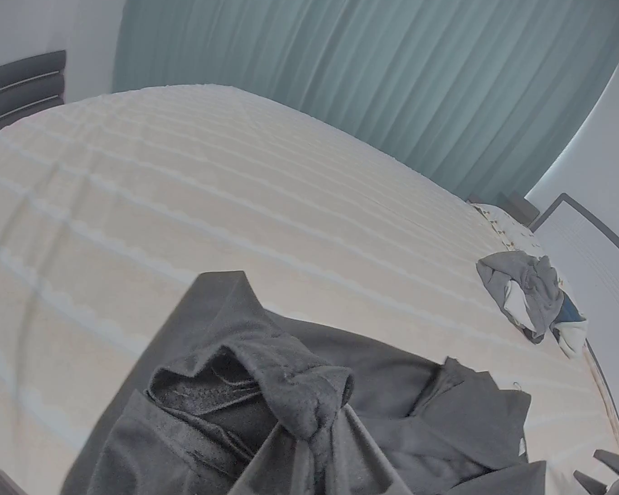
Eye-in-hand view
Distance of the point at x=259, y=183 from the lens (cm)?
38.3
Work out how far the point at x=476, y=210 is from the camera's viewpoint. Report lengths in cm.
120.0
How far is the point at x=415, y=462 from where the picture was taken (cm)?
13.1
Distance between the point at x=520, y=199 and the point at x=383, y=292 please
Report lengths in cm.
179.8
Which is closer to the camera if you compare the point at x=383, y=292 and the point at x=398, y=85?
point at x=383, y=292
